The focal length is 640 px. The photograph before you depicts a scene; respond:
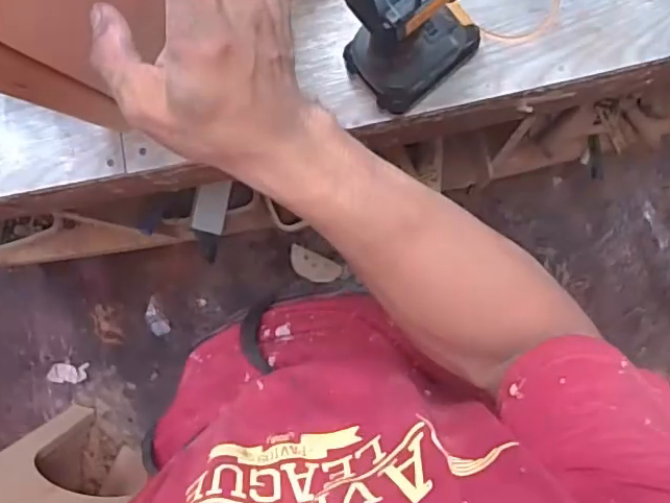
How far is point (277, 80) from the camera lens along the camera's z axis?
0.305 metres

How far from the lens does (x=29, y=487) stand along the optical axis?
105.8cm

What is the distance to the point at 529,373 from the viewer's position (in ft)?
1.163

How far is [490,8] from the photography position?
567mm

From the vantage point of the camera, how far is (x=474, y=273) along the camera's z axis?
1.170ft

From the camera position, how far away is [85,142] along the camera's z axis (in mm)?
592

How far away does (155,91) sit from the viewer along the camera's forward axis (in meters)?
0.288

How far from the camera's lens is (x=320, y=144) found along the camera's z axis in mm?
331

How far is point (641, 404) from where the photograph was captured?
0.311 m

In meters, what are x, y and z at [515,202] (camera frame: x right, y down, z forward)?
(0.398, -0.094, 1.374)

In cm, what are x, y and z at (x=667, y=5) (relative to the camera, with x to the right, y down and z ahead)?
(34.8, -22.5, 55.7)

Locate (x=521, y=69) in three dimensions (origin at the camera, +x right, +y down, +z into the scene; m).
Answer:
(0.177, -0.161, 0.565)
